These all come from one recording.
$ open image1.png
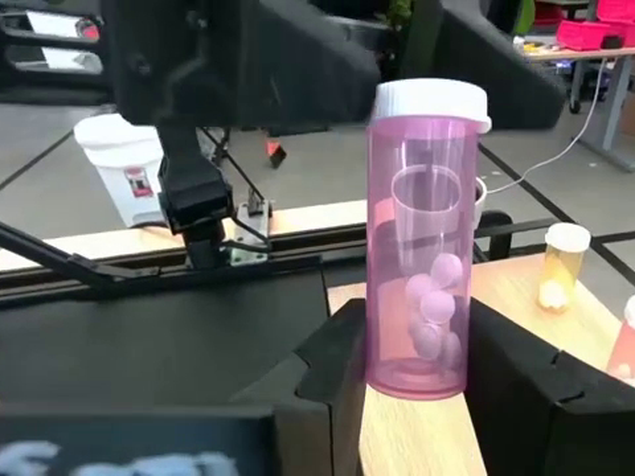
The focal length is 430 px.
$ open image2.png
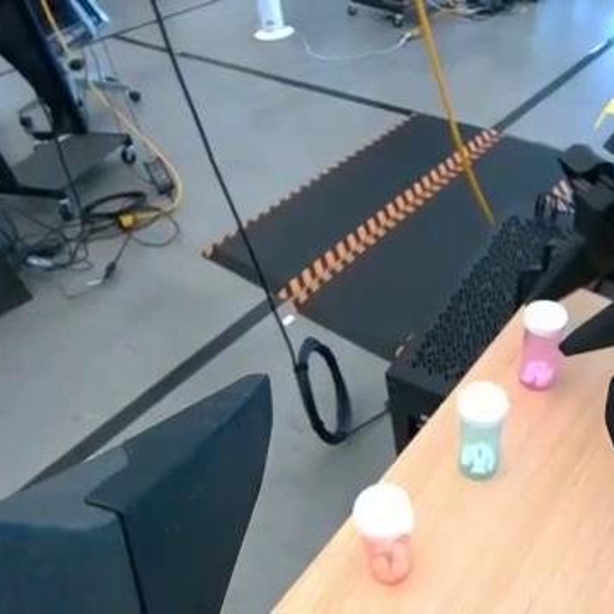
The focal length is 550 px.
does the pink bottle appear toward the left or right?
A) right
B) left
A
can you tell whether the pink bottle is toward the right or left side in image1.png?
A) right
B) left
A
